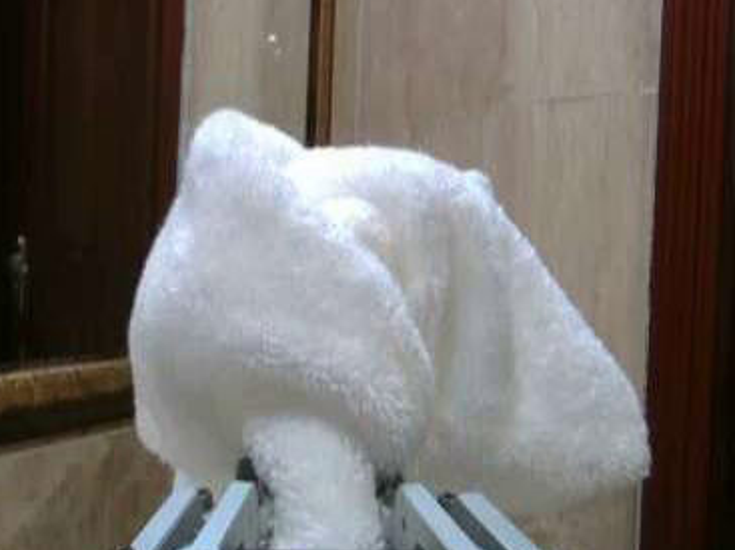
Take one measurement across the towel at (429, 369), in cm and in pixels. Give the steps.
Actual size ≈ 18.7 cm
Edges: (135, 301), (642, 418)
Size in the image = √((642 - 135)² + (418 - 301)²) = 520 px
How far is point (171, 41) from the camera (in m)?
1.17
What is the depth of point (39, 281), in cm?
151.5
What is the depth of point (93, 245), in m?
1.40
